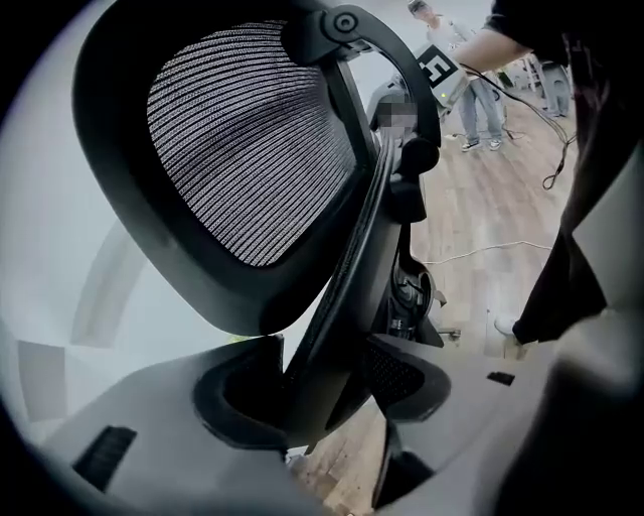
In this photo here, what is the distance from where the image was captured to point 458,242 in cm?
85.1

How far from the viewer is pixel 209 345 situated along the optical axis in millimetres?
653
